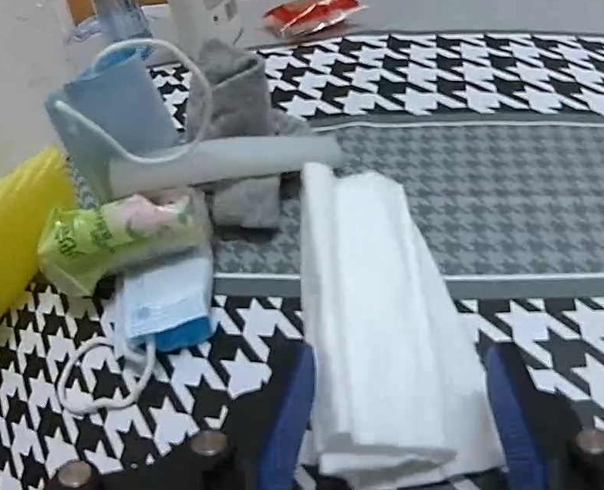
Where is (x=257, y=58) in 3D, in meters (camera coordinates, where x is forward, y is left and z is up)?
(0.205, 0.023, 0.085)

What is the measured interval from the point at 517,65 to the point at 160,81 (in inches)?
11.06

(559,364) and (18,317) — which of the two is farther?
(18,317)

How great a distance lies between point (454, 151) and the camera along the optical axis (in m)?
0.221

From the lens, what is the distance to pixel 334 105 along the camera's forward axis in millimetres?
275

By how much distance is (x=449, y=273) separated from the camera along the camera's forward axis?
0.566ft

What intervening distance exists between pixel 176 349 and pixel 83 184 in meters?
0.165

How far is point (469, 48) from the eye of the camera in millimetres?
297

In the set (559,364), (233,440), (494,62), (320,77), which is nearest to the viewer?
(233,440)

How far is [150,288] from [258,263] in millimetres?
48

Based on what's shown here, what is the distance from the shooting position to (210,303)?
0.181 meters

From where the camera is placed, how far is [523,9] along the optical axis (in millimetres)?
333

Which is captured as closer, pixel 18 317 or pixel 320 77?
pixel 18 317

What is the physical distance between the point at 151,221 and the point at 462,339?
124 mm

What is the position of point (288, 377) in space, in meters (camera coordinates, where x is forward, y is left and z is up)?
(0.104, 0.004, -0.030)

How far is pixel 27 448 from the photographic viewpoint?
162mm

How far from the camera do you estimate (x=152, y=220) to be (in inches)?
7.14
